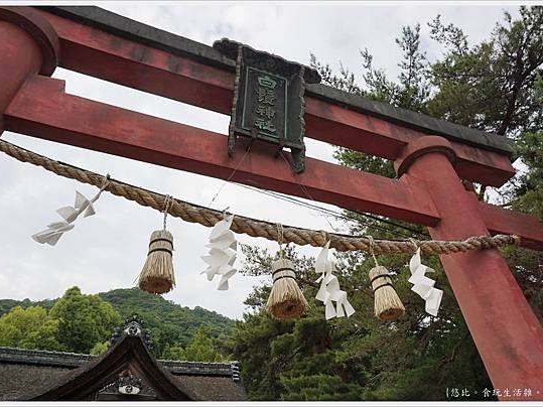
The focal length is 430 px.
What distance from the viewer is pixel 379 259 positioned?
19.2ft

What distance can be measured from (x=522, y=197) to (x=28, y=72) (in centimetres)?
437

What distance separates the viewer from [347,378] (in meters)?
10.6

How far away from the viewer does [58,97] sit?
2.89 metres

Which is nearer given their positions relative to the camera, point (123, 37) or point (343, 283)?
point (123, 37)

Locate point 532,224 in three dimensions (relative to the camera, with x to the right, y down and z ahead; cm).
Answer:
(243, 19, 403)

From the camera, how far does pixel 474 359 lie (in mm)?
6844

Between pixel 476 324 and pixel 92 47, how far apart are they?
355cm

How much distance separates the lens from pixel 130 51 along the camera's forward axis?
340 cm

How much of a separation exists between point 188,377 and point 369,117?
25.6ft

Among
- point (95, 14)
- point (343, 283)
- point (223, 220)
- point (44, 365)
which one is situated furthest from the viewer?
point (44, 365)

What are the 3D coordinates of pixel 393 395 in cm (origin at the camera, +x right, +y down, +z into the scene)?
(199, 314, 704)

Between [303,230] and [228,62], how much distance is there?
2024 mm

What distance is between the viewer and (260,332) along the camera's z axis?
1198 centimetres

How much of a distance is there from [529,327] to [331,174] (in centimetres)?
173

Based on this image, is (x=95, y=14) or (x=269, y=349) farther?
(x=269, y=349)

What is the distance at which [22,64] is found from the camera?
112 inches

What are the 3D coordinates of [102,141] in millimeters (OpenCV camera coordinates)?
(-1130, -414, 2838)

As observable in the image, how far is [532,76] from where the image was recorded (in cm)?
603

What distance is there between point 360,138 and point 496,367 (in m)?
2.20

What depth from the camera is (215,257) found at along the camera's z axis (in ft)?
6.47

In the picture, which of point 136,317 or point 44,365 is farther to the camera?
point 44,365

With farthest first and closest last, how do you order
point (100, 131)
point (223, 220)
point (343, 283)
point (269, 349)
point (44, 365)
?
1. point (269, 349)
2. point (44, 365)
3. point (343, 283)
4. point (100, 131)
5. point (223, 220)
